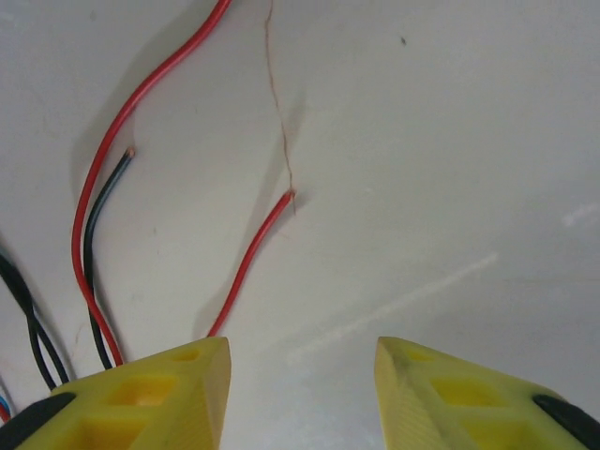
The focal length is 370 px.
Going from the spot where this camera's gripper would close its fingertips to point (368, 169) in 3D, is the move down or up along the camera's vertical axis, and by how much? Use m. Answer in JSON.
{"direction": "up", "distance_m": 0.052}

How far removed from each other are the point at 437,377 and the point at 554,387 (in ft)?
0.323

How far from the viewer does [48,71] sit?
139 mm

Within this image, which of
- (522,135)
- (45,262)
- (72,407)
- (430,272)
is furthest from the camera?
(45,262)

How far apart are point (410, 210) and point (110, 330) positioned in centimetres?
14.9

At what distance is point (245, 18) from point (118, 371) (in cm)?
10.6

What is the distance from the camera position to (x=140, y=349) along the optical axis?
0.175 meters

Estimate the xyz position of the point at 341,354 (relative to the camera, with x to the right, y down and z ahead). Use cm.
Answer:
(1.8, 5.2, 14.8)

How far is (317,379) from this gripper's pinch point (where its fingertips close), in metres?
0.069

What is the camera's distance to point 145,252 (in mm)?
156

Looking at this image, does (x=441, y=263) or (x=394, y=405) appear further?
(x=441, y=263)

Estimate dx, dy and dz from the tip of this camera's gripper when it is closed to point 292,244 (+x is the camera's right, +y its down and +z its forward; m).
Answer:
(-0.003, -0.026, 0.044)

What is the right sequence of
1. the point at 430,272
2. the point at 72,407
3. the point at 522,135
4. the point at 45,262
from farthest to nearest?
the point at 45,262
the point at 430,272
the point at 522,135
the point at 72,407

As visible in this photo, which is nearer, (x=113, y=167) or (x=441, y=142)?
(x=441, y=142)

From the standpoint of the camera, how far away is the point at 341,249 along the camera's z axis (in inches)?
5.26

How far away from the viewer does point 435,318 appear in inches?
5.25

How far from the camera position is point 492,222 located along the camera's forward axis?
118 millimetres

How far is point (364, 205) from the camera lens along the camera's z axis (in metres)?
0.127

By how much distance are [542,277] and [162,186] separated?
13.9 cm

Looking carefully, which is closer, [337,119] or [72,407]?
[72,407]

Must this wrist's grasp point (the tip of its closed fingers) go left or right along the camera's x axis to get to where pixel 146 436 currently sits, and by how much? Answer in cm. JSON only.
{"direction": "left", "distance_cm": 2.4}

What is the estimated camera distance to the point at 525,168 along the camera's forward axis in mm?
111

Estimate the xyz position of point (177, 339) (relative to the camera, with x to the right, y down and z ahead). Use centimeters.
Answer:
(-5.5, 5.2, 16.7)

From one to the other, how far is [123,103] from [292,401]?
0.462 feet

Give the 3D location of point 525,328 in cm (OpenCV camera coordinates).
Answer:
(7.9, 3.6, 12.7)

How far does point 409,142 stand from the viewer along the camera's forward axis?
0.382ft
